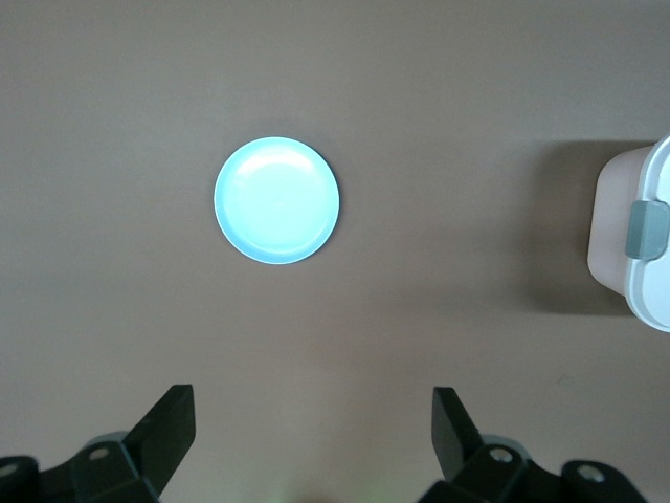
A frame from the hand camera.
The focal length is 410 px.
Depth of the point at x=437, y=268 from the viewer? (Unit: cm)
61.8 centimetres
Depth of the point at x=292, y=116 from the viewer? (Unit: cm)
58.9 centimetres
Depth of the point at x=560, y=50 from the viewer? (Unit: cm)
55.5 centimetres
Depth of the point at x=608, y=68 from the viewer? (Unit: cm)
55.6 centimetres
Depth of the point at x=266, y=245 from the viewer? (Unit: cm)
62.0 centimetres
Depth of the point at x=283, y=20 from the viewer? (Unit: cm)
56.6 centimetres
